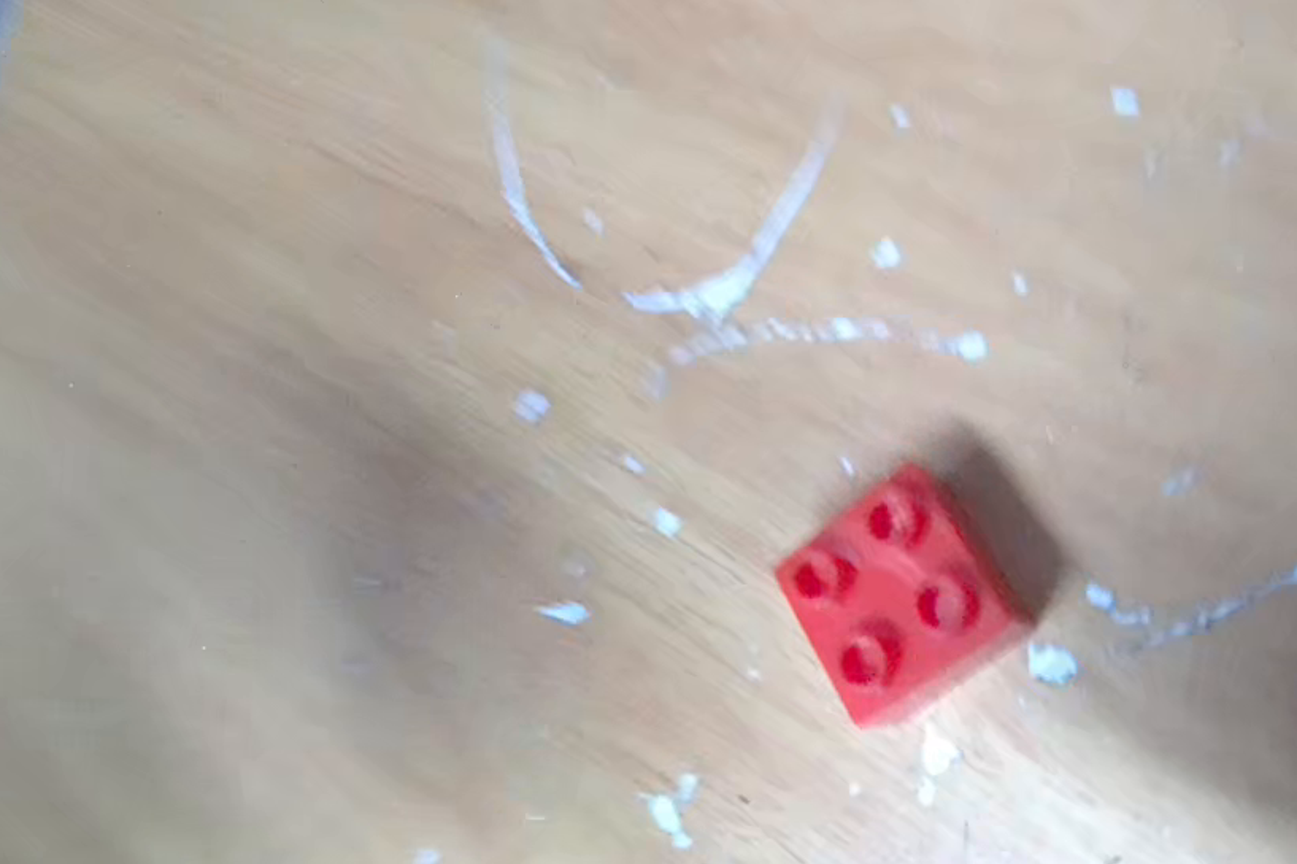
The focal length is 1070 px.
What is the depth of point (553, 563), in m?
0.24
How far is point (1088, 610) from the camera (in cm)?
18.3
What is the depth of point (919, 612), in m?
0.18
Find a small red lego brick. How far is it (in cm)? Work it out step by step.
Pixel: (894, 588)
Edges: (838, 516), (951, 682)
Span in the image = √((951 − 838)² + (682 − 516)²) = 201 px
Physical span ≈ 3.3 cm
Distance from the camera = focal length × physical span ÷ span in the image = 1070 × 3.3 ÷ 201 = 17.6 cm
